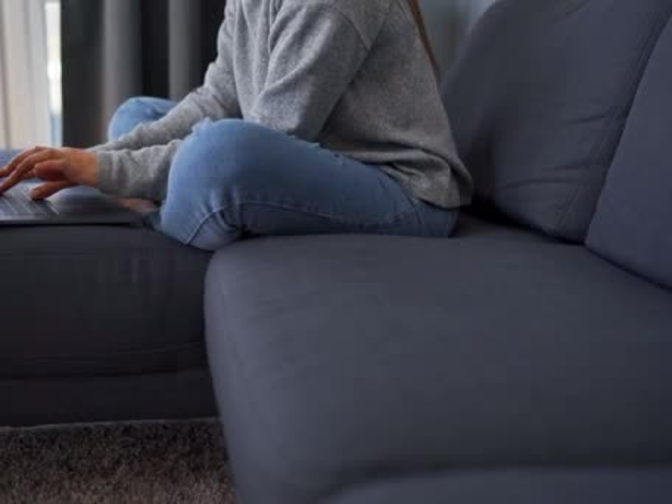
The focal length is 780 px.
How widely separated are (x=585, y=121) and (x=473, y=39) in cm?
50

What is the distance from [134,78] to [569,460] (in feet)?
6.60

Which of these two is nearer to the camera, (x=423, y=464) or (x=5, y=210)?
(x=423, y=464)

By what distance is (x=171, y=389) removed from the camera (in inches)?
39.3

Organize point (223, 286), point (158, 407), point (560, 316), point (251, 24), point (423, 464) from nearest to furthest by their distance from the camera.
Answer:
point (423, 464)
point (560, 316)
point (223, 286)
point (158, 407)
point (251, 24)

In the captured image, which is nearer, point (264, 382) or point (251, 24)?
point (264, 382)

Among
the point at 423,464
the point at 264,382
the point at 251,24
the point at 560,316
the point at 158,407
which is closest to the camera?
the point at 423,464

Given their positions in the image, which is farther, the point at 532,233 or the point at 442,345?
the point at 532,233

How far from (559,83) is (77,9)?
5.26 ft

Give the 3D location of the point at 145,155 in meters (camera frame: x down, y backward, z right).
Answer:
(-0.14, -1.09, -0.27)

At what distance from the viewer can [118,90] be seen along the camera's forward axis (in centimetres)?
224

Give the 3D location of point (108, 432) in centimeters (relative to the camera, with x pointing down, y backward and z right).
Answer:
(28, -118, -35)

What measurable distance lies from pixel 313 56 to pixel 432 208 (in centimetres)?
27

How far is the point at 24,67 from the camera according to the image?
8.27 feet

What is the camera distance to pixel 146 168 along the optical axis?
3.52ft

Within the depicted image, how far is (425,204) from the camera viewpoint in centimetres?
111

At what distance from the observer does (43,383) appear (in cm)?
97

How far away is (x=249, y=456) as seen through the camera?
569 mm

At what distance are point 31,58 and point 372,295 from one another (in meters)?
2.21

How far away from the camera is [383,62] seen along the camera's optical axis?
1110mm

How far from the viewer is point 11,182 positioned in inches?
42.1

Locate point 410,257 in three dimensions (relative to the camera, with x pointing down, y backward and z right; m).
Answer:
(0.01, -0.87, 0.08)

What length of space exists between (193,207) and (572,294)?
1.47 feet
